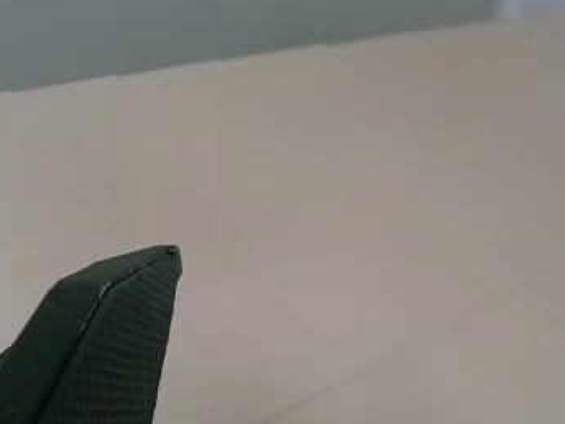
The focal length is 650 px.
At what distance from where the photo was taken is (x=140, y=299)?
8.6 centimetres

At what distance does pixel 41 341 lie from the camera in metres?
0.069

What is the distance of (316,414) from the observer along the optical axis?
0.281m

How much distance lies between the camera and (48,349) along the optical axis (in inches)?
2.67

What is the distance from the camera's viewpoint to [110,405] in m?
0.074

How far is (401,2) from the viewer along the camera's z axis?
901 mm

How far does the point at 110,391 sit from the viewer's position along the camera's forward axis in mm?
74
